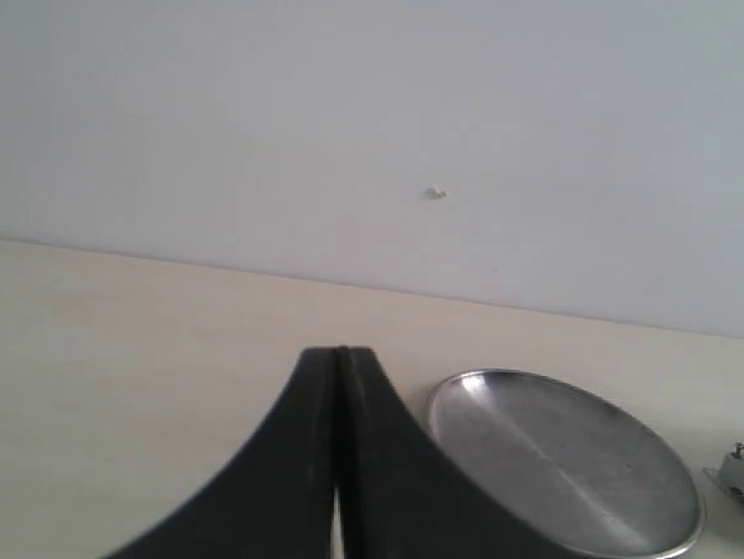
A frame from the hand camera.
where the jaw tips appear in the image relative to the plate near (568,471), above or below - above
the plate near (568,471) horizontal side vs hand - right
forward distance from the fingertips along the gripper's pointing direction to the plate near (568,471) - 0.265 m
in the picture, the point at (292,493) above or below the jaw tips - below
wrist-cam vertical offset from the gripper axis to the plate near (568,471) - 0.256 m down
